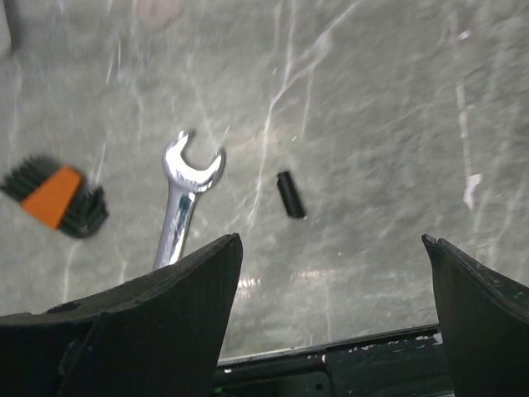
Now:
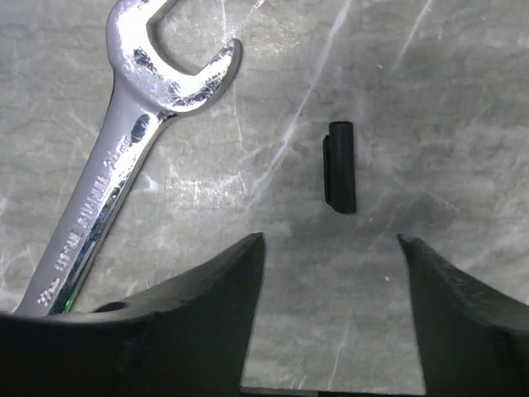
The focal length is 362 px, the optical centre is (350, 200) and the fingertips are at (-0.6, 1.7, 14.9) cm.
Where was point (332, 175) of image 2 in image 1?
[286, 200]
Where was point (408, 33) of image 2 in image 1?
[303, 119]
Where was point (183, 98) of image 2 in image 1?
[202, 183]
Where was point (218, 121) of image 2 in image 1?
[221, 190]
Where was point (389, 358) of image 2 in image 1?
[361, 308]
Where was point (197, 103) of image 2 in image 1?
[209, 184]
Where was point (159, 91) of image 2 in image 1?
[190, 184]
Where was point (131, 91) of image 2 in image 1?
[177, 187]
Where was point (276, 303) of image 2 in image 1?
[279, 287]
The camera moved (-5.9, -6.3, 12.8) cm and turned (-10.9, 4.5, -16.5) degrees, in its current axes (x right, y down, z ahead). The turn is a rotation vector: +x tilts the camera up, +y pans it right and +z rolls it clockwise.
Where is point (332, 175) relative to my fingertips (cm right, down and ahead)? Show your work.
In image 1: (286, 200)
Lens distortion: small
Corrected for the turn = (286, 200) rotated by (10.9, -4.5, 16.5) degrees = (268, 107)
Disparity in y = 107 − 175 = -68 px
Pixels from centre = 107 − 200 = -93 px
Depth = (focal length × move down − pixels from centre × move ahead) ÷ disparity = (362 × (-6.3) − (-93) × 12.8) ÷ (-68) = (-2280.6 − (-1190.4)) ÷ (-68) = -1090.2 ÷ (-68) = 16.0 cm
Right of the camera = (x − centre x) × depth ÷ focal length = (332 − 350) × 16.0 ÷ 362 = -0.8 cm
Down from the camera = (y − centre y) × depth ÷ focal length = (175 − 200) × 16.0 ÷ 362 = -1.1 cm
Offset = (right, down, depth) − fingertips = (-0.8, -1.1, 16.0) − (-0.6, 1.7, 14.9) = (-0.2, -2.8, 1.1) cm
Between the fingers? no
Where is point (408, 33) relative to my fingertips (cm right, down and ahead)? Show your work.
In image 1: (303, 119)
Lens distortion: small
Corrected for the turn = (303, 119) rotated by (10.9, -4.5, 16.5) degrees = (307, 27)
Disparity in x = 307 − 408 = -101 px
Pixels from centre = 307 − 350 = -43 px
Depth = (focal length × move right − pixels from centre × move ahead) ÷ disparity = (362 × (-5.9) − (-43) × 12.8) ÷ (-101) = (-2135.8 − (-550.4)) ÷ (-101) = -1585.4 ÷ (-101) = 15.7 cm
Right of the camera = (x − centre x) × depth ÷ focal length = (408 − 350) × 15.7 ÷ 362 = 2.5 cm
Down from the camera = (y − centre y) × depth ÷ focal length = (33 − 200) × 15.7 ÷ 362 = -7.2 cm
Offset = (right, down, depth) − fingertips = (2.5, -7.2, 15.7) − (-0.6, 1.7, 14.9) = (3.1, -8.9, 0.8) cm
Between the fingers? no
